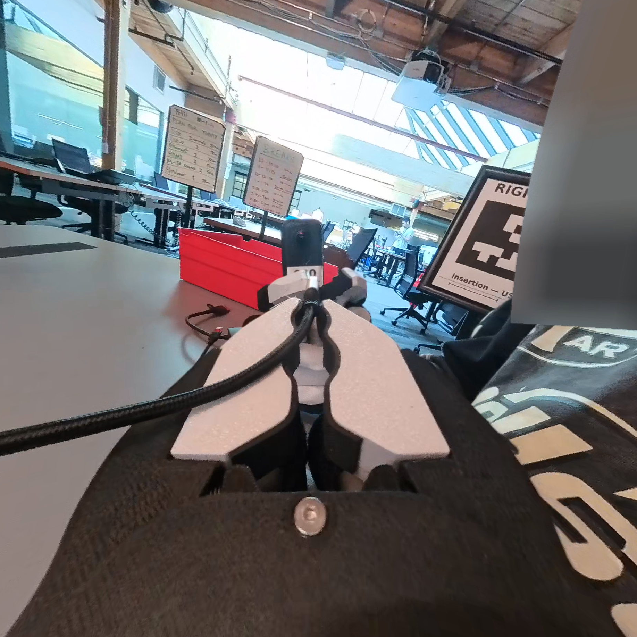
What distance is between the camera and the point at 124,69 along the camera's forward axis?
3611 mm

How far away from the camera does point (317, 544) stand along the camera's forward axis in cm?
4.5

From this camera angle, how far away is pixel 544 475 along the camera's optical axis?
175mm

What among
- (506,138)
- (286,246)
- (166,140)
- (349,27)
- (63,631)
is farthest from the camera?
(506,138)

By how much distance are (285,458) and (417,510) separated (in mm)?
37

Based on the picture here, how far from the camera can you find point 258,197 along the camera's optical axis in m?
1.48

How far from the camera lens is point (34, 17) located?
3.69 m

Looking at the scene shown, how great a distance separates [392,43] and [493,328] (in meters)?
4.63

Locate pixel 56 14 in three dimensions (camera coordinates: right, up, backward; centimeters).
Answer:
(-367.1, 422.7, -390.0)

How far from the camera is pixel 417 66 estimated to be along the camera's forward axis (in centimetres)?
301.7

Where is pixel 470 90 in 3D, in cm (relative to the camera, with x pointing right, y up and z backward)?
(187.6, 284.0, -359.1)

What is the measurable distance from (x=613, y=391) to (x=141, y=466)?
23.2 cm

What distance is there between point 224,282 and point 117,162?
4725 mm

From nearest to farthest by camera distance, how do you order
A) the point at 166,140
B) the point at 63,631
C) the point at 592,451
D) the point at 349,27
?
the point at 63,631
the point at 592,451
the point at 166,140
the point at 349,27

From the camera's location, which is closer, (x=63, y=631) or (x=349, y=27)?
(x=63, y=631)

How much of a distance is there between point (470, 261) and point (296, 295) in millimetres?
575

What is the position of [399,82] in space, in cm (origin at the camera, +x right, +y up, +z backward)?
(89.4, 263.9, -321.6)

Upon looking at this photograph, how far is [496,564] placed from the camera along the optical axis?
4.3cm

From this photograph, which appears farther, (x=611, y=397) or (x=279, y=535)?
(x=611, y=397)

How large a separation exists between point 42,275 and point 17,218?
2642 millimetres

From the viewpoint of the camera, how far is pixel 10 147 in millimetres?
3808

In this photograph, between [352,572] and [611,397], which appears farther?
[611,397]

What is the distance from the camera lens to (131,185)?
2.78 m
